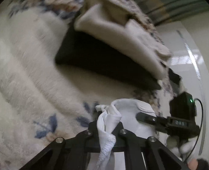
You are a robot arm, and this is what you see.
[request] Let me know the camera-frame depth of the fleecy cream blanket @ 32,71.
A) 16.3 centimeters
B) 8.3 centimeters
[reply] B) 8.3 centimeters
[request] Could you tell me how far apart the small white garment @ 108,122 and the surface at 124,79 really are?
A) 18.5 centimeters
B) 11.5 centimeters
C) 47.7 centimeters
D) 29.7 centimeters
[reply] B) 11.5 centimeters
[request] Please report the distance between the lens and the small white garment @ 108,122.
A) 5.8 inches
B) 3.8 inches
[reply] B) 3.8 inches
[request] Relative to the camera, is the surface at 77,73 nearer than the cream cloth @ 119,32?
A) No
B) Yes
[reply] A) No
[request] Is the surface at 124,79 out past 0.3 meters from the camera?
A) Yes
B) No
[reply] B) No
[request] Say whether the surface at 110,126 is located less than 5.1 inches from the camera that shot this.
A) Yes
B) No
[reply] A) Yes
